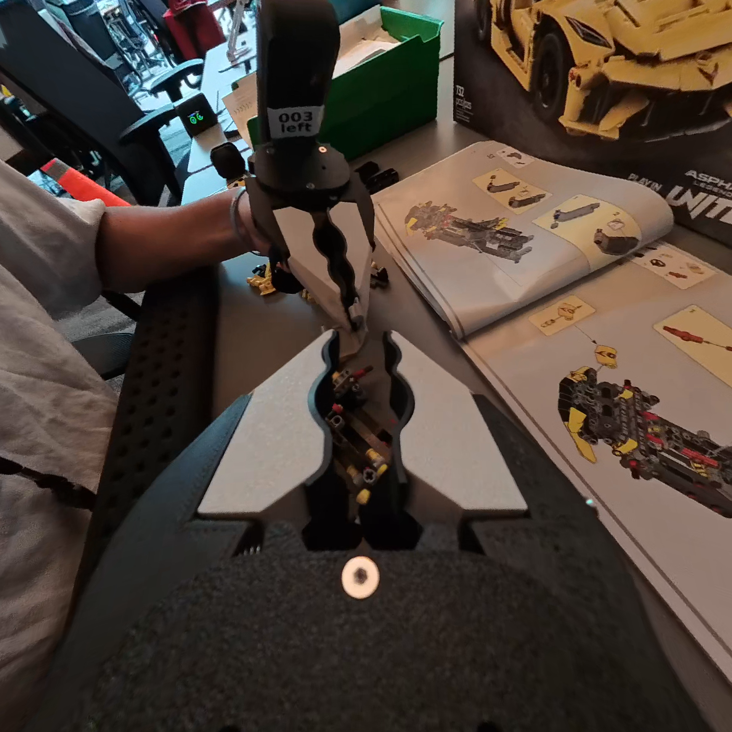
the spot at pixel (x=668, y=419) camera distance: 19.2 cm
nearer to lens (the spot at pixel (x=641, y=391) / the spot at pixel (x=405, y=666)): the spot at pixel (x=405, y=666)
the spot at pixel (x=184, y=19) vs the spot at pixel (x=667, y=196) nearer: the spot at pixel (x=667, y=196)
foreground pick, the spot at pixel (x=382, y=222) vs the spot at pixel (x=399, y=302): the spot at pixel (x=399, y=302)
